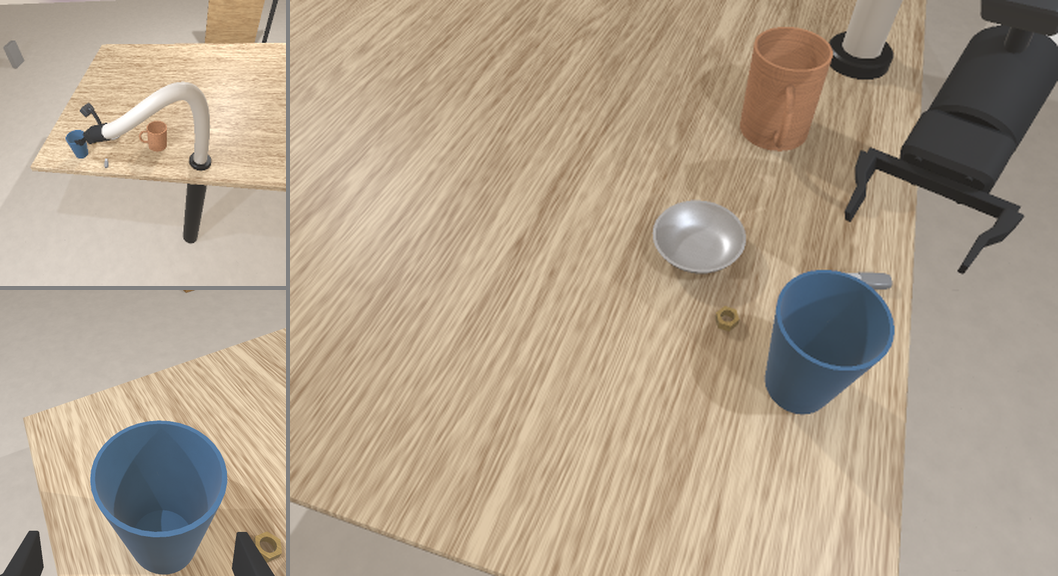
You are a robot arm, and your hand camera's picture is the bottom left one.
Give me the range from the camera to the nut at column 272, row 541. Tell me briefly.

266 mm, roughly.

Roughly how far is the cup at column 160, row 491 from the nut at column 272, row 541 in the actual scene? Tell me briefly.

~100 mm

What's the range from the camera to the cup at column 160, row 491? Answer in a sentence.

It's 273 mm away.

